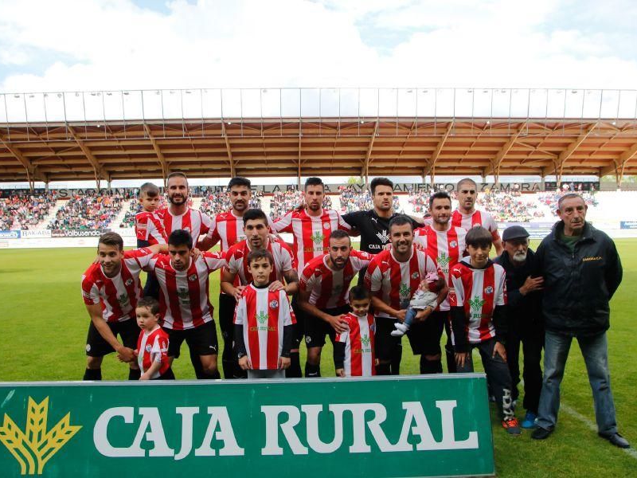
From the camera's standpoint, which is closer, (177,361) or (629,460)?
(629,460)

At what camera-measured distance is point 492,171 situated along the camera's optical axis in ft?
135

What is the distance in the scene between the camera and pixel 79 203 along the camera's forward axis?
39.7 meters

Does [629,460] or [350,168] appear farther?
[350,168]

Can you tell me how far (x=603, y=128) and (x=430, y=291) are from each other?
40.3m

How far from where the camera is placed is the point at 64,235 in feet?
106

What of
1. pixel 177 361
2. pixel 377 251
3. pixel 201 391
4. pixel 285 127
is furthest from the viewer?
pixel 285 127

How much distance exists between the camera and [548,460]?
11.0 feet

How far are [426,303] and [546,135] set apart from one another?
123 feet

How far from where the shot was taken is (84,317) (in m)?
8.75

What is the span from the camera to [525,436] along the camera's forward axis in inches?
148

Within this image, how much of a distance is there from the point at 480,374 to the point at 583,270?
4.50 feet

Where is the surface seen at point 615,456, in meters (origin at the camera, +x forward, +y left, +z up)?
(3.41, -2.23, -1.63)

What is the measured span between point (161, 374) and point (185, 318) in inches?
27.2

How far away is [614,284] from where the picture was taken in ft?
12.3

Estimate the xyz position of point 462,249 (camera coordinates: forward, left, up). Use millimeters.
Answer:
(4732, -1506, -112)

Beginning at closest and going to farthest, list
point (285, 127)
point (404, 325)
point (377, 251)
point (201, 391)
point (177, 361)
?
point (201, 391)
point (404, 325)
point (377, 251)
point (177, 361)
point (285, 127)

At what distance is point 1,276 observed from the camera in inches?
601

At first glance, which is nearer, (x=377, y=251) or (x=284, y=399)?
(x=284, y=399)

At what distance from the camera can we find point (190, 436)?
2893mm

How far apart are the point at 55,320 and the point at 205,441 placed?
7.01 m

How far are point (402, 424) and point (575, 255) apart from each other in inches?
80.1

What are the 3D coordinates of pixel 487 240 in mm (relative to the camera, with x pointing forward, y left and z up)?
(3911, -1464, -17)
